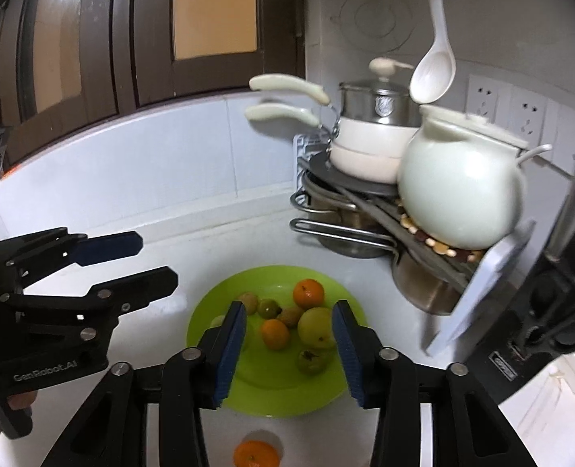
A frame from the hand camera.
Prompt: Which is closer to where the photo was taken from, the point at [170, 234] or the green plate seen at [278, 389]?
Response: The green plate seen at [278, 389]

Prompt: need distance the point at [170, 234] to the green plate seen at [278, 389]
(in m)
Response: 0.369 m

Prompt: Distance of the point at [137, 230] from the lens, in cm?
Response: 43.2 cm

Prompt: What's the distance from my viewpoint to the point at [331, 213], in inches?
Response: 14.6 in

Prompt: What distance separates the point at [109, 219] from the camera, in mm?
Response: 409 mm

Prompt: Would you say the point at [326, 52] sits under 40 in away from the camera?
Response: Yes

